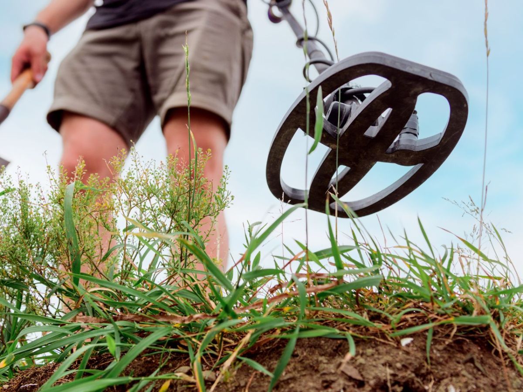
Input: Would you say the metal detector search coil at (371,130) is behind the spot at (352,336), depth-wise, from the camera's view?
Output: yes
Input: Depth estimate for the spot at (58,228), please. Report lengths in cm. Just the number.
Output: 81.4
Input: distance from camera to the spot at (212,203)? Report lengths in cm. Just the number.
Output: 84.0
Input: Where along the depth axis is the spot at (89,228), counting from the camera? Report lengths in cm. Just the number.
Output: 82.9
